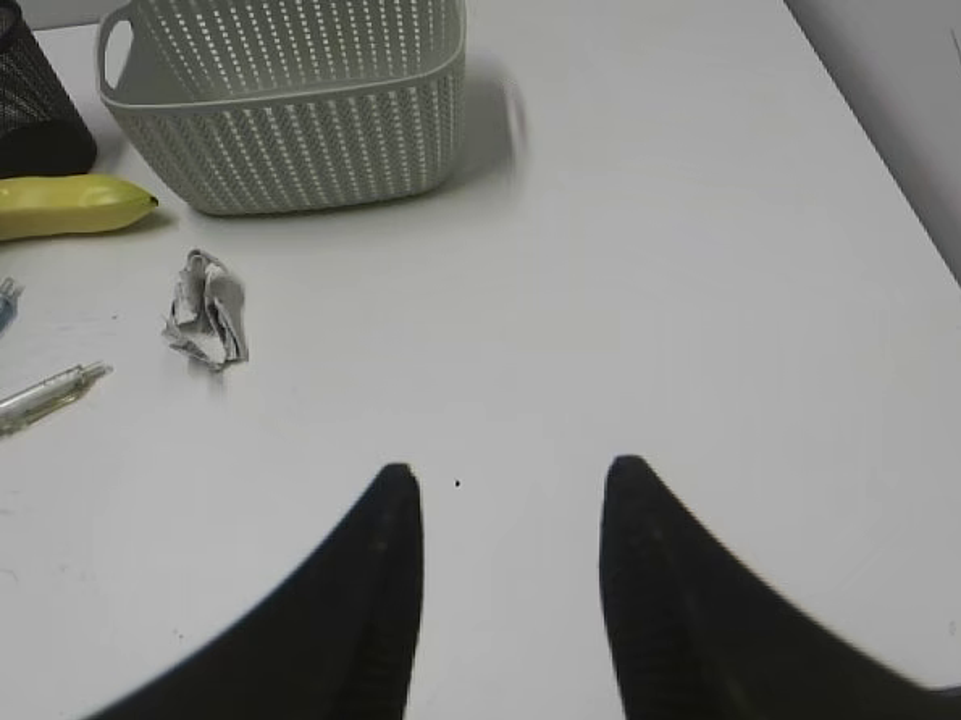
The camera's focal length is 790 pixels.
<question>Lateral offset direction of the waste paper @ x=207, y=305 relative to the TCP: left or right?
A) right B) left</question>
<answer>B) left</answer>
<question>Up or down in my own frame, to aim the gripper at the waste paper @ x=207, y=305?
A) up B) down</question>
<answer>B) down</answer>
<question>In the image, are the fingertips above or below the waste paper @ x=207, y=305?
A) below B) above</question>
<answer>A) below</answer>
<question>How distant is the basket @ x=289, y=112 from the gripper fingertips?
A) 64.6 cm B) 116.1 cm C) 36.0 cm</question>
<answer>C) 36.0 cm</answer>
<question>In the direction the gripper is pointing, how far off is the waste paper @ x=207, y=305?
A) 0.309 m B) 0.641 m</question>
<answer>A) 0.309 m</answer>
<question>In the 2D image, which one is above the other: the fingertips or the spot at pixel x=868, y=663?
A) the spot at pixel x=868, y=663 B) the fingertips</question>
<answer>B) the fingertips</answer>
